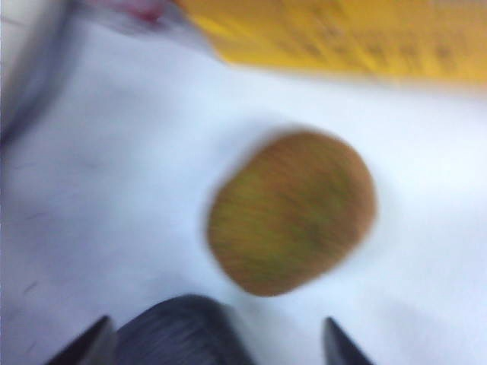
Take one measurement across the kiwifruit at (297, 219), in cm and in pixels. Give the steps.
Physical span ≈ 5.0 cm
Edge pixels: (244, 166), (340, 262)
Apparent span = √((340 − 244)² + (262 − 166)²) = 136 px
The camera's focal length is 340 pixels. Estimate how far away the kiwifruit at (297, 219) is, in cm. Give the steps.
Depth = focal length × physical span ÷ apparent span = 340 × 5.0 ÷ 136 = 12.5 cm
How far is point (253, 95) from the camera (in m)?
0.179
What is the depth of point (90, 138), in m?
0.201
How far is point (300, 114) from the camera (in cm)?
17.1
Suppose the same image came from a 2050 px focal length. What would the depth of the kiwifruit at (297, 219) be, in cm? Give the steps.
Depth = focal length × physical span ÷ apparent span = 2050 × 5.0 ÷ 136 = 75.4 cm
